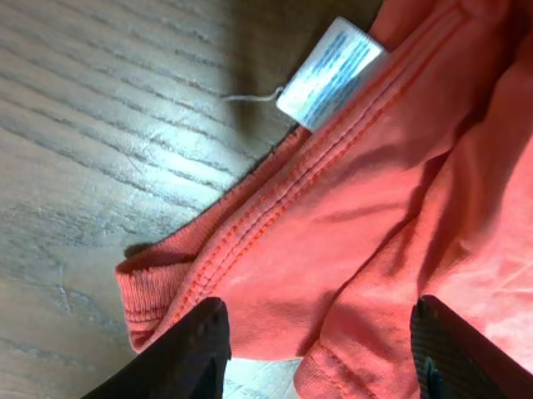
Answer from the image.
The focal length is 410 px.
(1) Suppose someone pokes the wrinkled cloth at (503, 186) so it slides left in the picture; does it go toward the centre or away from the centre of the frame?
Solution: toward the centre
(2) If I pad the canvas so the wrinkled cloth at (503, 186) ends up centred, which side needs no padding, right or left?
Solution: left
